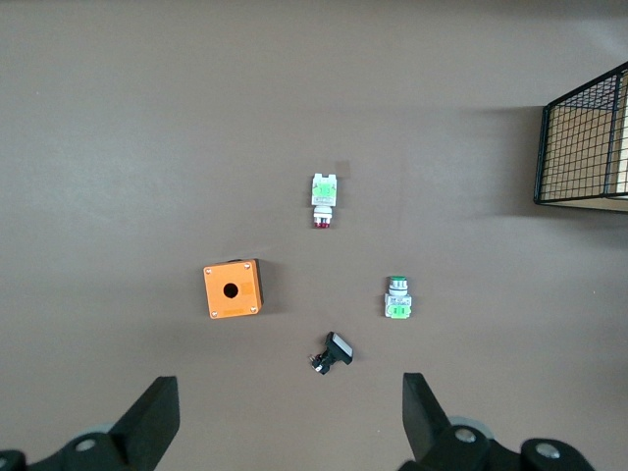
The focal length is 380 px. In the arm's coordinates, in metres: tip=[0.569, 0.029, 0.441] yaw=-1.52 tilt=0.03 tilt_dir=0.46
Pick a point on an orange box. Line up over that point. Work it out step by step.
Orange box: pixel (232, 282)
Where the gripper would land: (315, 262)
Offset right in the image ≈ -0.120 m
Offset up in the image ≈ -0.019 m
Image right, in the arm's axes = (cos(yaw), sin(yaw)) = (cos(-1.52), sin(-1.52)) = (0.051, -0.999)
Image up, in the arm's axes = (-sin(yaw), cos(yaw)) = (0.999, 0.051)
Move = offset right * image right + offset up * image up = -0.120 * (0.051, -0.999) + (-0.019) * (0.999, 0.051) = (-0.025, 0.119) m
Goal = tip + move = (0.569, 0.029) + (-0.025, 0.119) = (0.544, 0.148) m
Length of the move = sqrt((-0.025)^2 + 0.119^2) = 0.122 m
Lined up before moving (within 0.02 m)? 0.122 >= 0.02, so no
